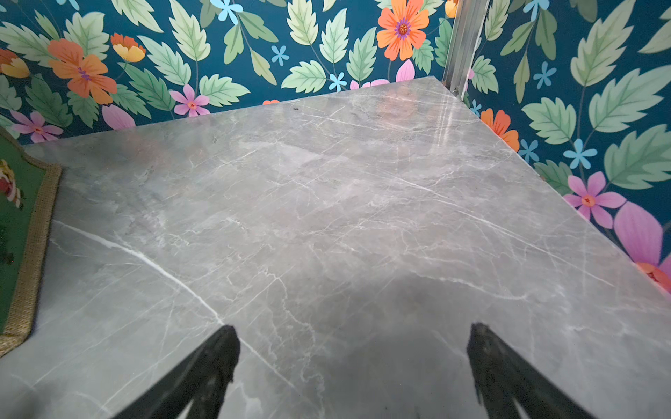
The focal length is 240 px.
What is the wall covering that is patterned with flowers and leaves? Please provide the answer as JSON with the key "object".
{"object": "wallpaper"}

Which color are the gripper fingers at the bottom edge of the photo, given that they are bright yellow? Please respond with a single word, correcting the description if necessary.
Black

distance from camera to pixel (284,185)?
27.7 centimeters

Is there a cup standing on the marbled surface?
No, there is no cup.

